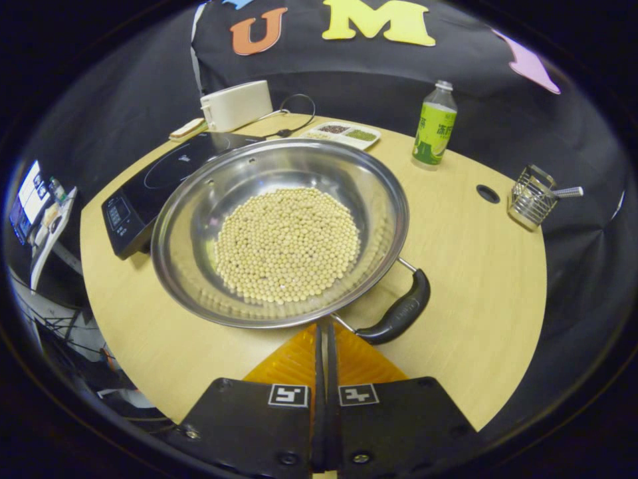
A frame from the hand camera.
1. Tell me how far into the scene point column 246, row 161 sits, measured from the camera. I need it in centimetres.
From the lens, point column 246, row 161 is about 25.9 cm away.
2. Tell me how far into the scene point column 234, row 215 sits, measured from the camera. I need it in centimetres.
From the lens, point column 234, row 215 is about 25.8 cm away.
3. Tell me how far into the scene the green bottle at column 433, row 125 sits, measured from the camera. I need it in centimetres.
From the lens, the green bottle at column 433, row 125 is about 27.8 cm away.
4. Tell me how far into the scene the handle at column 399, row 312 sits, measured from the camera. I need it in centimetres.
From the lens, the handle at column 399, row 312 is about 14.3 cm away.
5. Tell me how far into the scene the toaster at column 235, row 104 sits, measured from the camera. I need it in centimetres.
From the lens, the toaster at column 235, row 104 is about 46.4 cm away.
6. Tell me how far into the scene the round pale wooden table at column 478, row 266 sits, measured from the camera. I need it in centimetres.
From the lens, the round pale wooden table at column 478, row 266 is about 21.8 cm away.
